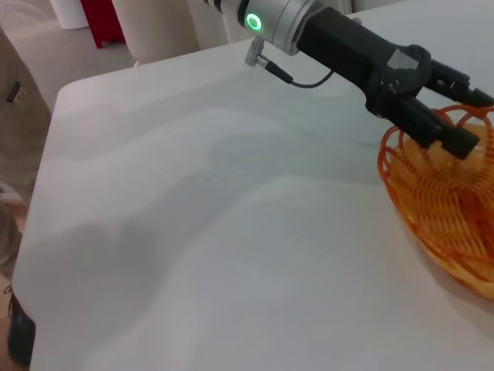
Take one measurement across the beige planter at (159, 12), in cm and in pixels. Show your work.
Physical size ≈ 24.2 cm
Endpoints: (121, 23), (187, 4)
Size in the image = √((187 - 121)² + (23 - 4)²) = 69 px
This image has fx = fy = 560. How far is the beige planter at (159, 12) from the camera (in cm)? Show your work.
Depth = focal length × physical size / size in the image = 560 × 24.2 / 69 = 196.4 cm
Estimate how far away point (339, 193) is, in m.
0.440
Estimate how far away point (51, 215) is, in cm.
47.7
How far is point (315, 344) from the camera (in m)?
0.321
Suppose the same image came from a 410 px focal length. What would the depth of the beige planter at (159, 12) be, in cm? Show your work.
Depth = focal length × physical size / size in the image = 410 × 24.2 / 69 = 143.8 cm
